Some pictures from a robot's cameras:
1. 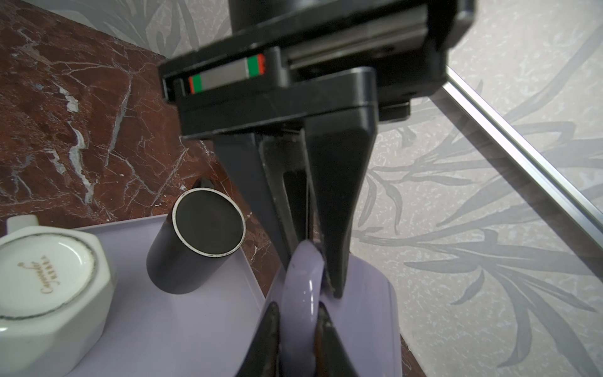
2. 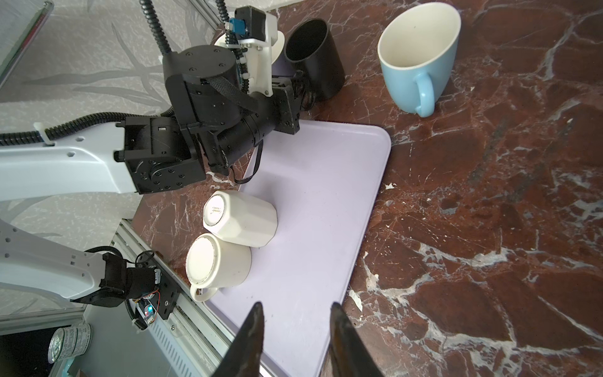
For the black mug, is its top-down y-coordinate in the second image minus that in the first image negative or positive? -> negative
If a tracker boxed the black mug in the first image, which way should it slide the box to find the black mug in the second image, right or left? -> right
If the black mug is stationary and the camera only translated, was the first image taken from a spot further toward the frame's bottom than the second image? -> no
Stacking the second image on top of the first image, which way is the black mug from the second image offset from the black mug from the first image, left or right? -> right
